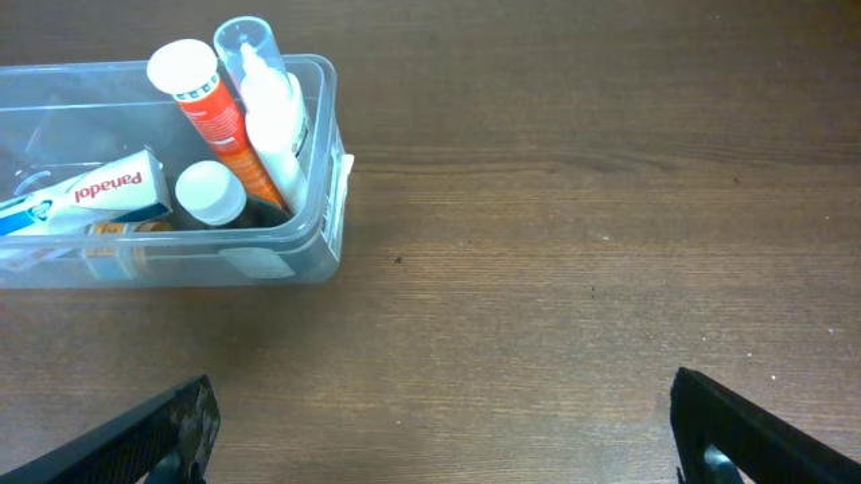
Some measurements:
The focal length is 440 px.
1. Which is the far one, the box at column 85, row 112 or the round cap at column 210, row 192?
That would be the box.
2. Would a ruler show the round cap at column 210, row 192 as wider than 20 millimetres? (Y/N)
Y
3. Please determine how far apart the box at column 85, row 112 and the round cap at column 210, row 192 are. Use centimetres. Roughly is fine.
About 19 centimetres.
